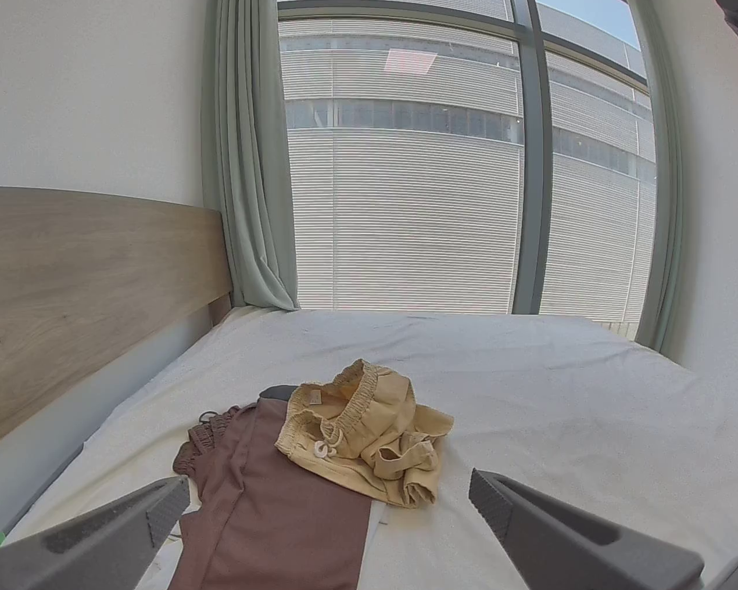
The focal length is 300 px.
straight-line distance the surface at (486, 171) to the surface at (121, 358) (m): 1.801
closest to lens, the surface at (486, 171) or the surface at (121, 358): surface at (121, 358)
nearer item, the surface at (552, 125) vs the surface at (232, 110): surface at (232, 110)
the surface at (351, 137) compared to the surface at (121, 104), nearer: surface at (121, 104)
